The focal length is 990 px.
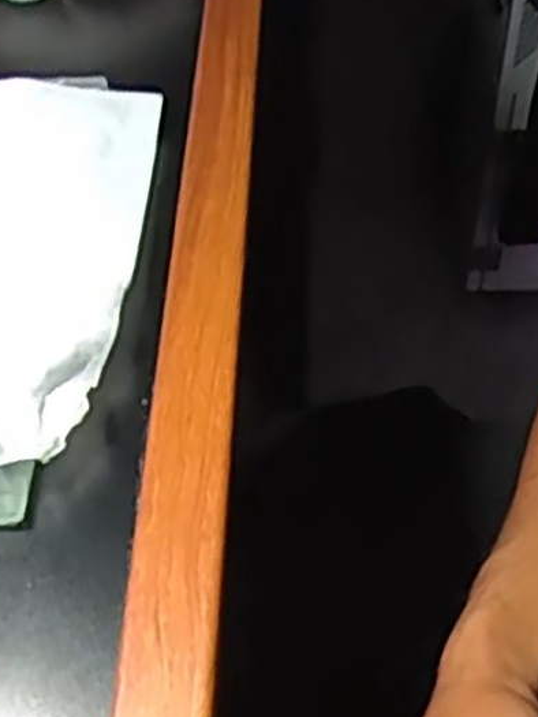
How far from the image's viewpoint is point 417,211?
4.258 ft

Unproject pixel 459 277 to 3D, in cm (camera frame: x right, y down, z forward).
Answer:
(25.8, -10.5, 137.5)

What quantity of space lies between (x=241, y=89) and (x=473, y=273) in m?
1.024

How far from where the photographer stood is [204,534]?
260 mm

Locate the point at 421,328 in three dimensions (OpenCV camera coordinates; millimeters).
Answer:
(207, -37, 1366)

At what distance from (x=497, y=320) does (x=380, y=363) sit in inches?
7.65

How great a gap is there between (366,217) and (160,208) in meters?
0.914

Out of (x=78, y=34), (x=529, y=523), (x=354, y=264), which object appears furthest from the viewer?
(x=354, y=264)

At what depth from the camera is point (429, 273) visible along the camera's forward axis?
134.3 centimetres

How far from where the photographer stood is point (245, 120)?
385 millimetres

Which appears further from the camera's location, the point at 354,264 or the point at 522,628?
the point at 354,264

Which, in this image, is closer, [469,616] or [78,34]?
[469,616]

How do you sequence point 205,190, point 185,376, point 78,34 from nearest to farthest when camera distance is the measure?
1. point 185,376
2. point 205,190
3. point 78,34

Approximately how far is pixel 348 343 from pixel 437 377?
0.543 feet

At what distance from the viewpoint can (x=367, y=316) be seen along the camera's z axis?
1309mm

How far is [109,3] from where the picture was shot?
47.2cm

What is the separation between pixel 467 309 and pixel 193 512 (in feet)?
3.861

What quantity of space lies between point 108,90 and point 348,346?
94.9 centimetres

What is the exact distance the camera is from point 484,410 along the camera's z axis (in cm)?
142.6

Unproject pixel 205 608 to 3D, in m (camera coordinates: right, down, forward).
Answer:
(-0.016, 0.063, 0.243)

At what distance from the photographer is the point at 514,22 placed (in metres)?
1.127

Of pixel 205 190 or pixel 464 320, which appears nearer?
pixel 205 190

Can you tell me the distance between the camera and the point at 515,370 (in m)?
1.441
